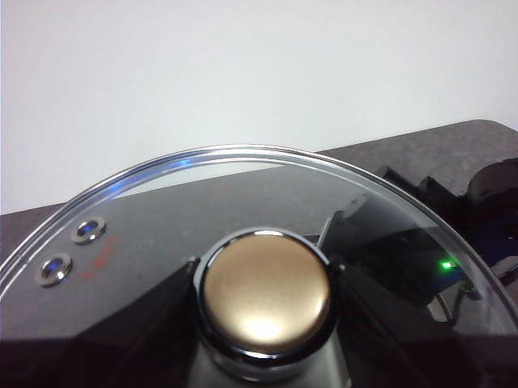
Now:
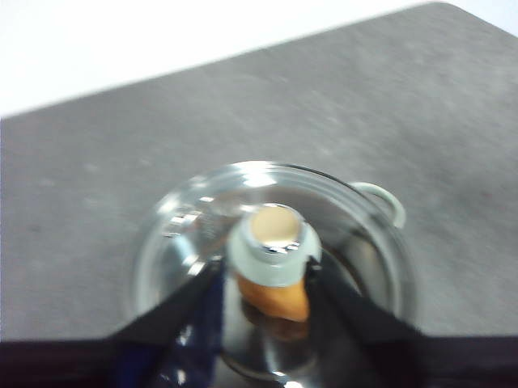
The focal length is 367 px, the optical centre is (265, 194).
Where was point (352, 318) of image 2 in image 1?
on the gripper
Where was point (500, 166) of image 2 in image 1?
out of view
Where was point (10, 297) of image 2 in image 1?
hidden
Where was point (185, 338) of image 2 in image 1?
on the gripper
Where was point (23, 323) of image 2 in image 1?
hidden
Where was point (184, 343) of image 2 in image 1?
on the gripper
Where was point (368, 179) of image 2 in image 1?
hidden
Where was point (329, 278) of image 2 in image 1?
on the gripper
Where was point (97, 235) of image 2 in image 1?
hidden
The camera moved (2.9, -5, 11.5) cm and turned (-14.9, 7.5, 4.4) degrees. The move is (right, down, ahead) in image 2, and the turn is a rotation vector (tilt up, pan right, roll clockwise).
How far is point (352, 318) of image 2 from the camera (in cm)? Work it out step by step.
In image 1: it moves with the camera, so can't triangulate
Estimated depth ~ 8.6 cm
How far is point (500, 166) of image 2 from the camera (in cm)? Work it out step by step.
In image 1: out of view, so can't triangulate
Estimated depth ~ 56.6 cm
